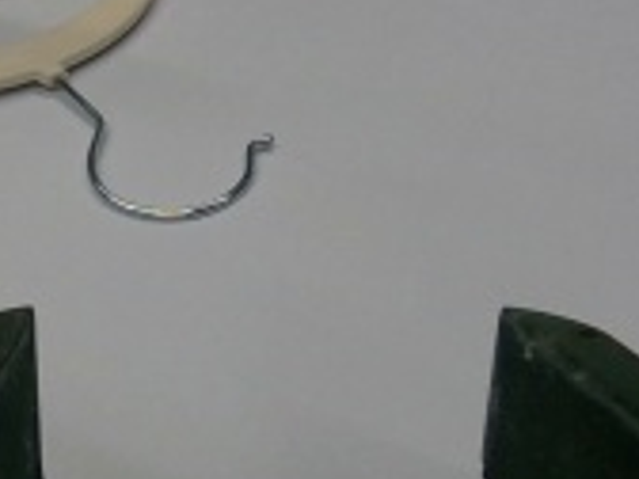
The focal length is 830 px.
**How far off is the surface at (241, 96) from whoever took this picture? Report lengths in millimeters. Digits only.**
266

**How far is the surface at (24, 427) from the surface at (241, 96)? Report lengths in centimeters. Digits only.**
19.3

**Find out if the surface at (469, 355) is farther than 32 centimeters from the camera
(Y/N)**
N

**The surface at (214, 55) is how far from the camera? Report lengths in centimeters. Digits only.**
28.3

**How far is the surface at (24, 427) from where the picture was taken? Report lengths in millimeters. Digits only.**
85

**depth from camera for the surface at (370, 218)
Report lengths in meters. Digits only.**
0.229

